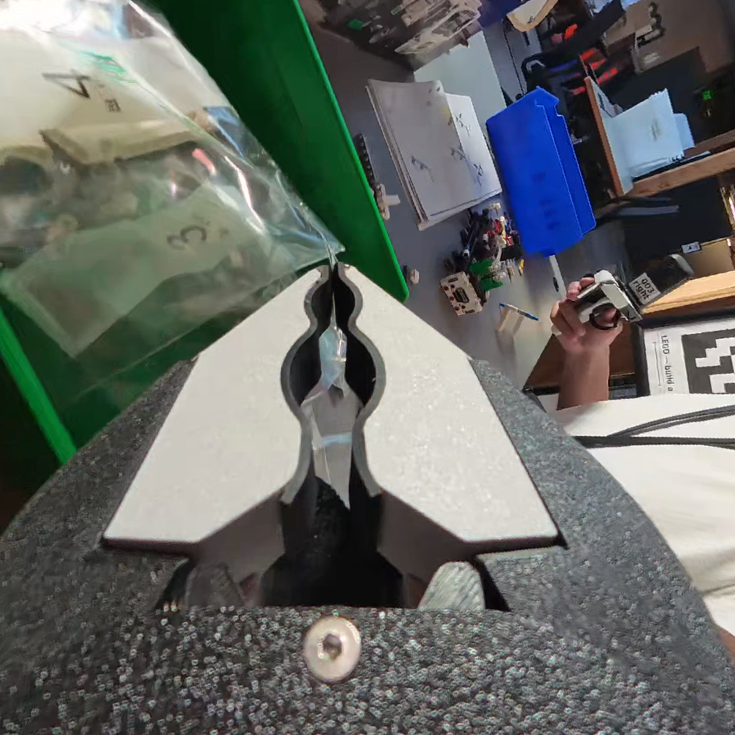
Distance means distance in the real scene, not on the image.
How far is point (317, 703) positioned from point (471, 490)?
0.035 m

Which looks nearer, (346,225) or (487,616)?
(487,616)

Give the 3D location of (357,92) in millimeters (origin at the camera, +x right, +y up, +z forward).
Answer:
(-11, 303, 488)

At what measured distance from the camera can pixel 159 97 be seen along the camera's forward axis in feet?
0.677

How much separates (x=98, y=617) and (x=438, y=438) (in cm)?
5.3

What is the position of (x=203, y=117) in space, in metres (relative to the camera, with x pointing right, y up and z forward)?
(-0.082, 0.125, 0.218)

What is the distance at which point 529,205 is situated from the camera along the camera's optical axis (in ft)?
2.885

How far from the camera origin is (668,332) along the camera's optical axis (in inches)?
41.59

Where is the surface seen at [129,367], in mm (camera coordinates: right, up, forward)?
(-96, 1, 186)

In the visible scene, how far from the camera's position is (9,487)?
0.190 meters

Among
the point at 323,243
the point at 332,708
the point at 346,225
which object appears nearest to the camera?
the point at 332,708

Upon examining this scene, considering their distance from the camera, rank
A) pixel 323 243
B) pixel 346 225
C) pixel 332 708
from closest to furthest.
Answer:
pixel 332 708 < pixel 323 243 < pixel 346 225

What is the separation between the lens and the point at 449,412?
8.7cm

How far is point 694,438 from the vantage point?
1.965 feet

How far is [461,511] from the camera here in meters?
0.071

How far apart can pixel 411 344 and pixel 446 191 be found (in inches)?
22.57

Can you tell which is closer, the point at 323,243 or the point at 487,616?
the point at 487,616

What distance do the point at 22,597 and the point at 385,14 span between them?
1.830 ft

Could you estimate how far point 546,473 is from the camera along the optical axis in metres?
0.078

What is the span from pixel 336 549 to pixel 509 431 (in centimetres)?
20.0

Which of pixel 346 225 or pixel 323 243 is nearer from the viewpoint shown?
pixel 323 243

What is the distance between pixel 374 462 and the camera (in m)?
0.077
